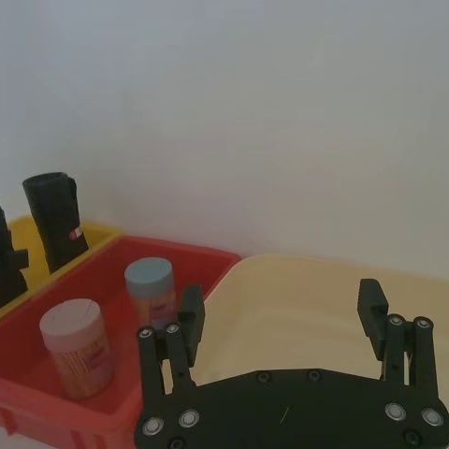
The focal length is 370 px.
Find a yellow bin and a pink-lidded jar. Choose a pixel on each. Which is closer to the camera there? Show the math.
Yellow bin: at (24, 233), depth: about 50.8 cm
Pink-lidded jar: at (72, 327), depth: about 31.3 cm
Compare the depths: 31.3 < 50.8
Closer to the camera: pink-lidded jar
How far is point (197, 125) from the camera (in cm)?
42.2
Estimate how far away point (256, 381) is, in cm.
11.6
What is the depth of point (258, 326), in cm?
42.9
